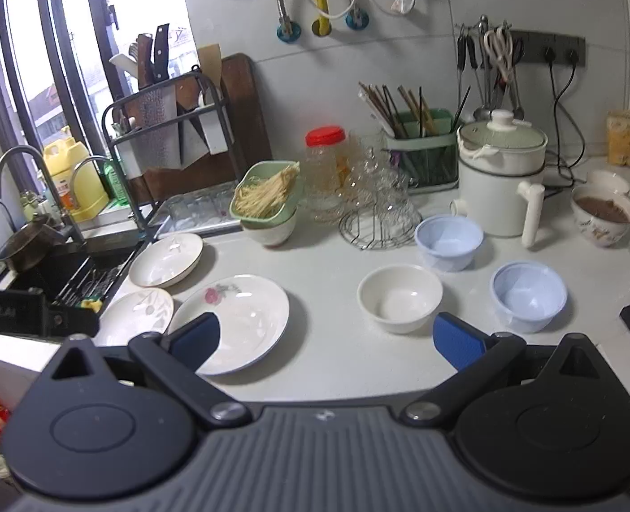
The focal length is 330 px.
checking depth order, the spot at pixel 89,66 or the white bowl at 400,298 nearer the camera? Tell me briefly.
Answer: Looks like the white bowl at 400,298.
When you look at this picture and think about how far things are from the camera, which would you say is nearer, the rose plate at 241,317 or the spot at pixel 422,158? Answer in a sentence.
Answer: Pretty sure it's the rose plate at 241,317.
What's the camera's distance to the spot at pixel 403,203? Tell me briefly.
Answer: Approximately 542 mm.
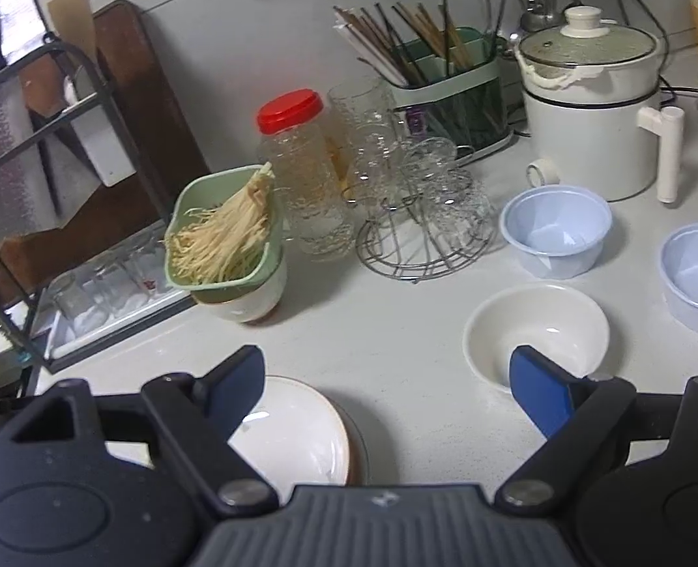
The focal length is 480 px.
checking depth order, the white bowl at 536,333 or the spot at pixel 277,199 nearer the camera? Tell me briefly.
Answer: Looks like the white bowl at 536,333.
When you look at this picture and think about how far things are from the camera, which would you say is nearer, the spot at pixel 676,240 or the spot at pixel 10,287? Answer in a sentence.
Answer: Pretty sure it's the spot at pixel 676,240.
What's the camera's distance to the spot at pixel 172,259? Tell me briefly.
Answer: Approximately 510 mm.
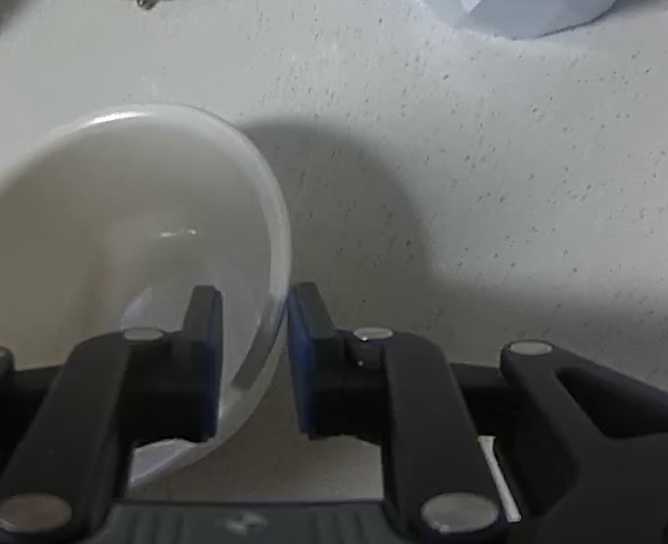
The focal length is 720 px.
When you look at this picture and think about how far things are from the camera, which would you say is nearer, the spot at pixel 349,85 or the spot at pixel 88,42? Answer in a sentence.
Answer: Pretty sure it's the spot at pixel 349,85.
What's the camera's distance to the spot at pixel 363,107? Tell me briefly.
Answer: Approximately 236 mm.
